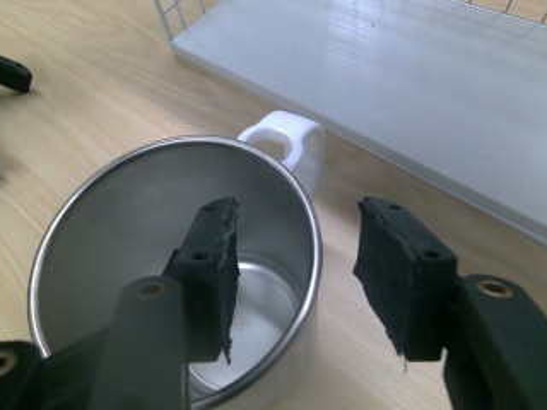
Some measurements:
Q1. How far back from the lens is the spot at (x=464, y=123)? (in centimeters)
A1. 22.5 centimeters

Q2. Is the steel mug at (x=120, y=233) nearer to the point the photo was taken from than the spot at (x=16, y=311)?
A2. Yes

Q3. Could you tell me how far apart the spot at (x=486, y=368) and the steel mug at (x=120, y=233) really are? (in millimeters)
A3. 125 millimeters

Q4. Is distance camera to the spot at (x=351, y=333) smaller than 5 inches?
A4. No

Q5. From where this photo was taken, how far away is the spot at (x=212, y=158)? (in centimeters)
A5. 13.6 centimeters

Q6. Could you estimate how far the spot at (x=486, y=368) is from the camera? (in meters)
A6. 0.058 meters

